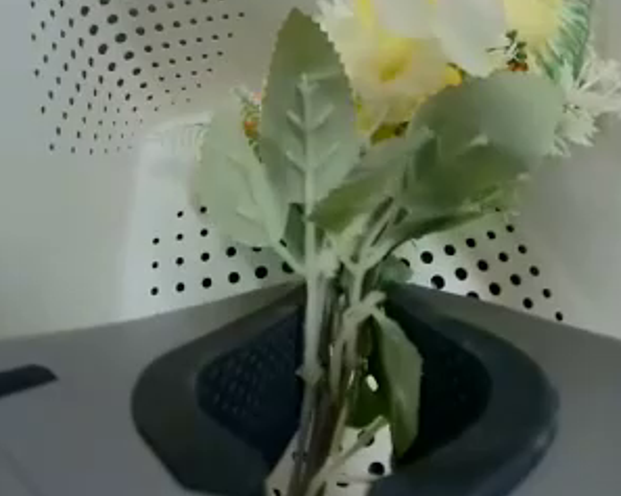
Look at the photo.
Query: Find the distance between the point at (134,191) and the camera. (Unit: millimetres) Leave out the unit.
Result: 189
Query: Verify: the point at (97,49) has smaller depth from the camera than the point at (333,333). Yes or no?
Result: no
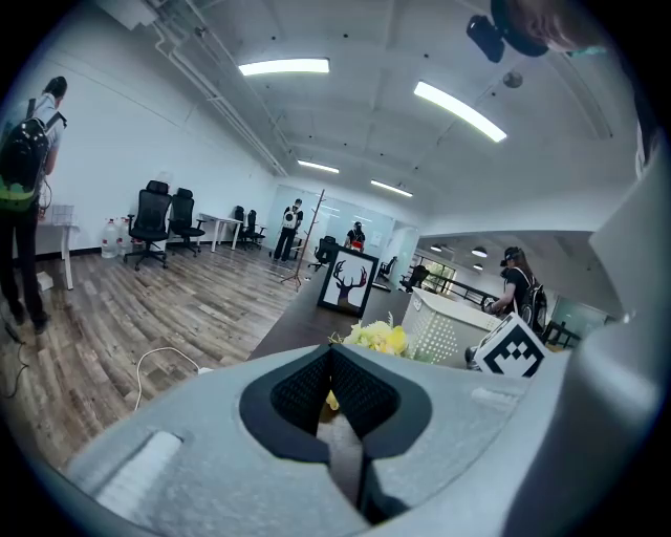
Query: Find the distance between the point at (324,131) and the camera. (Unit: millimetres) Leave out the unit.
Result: 3417
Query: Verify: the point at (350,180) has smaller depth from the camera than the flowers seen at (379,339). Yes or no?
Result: no
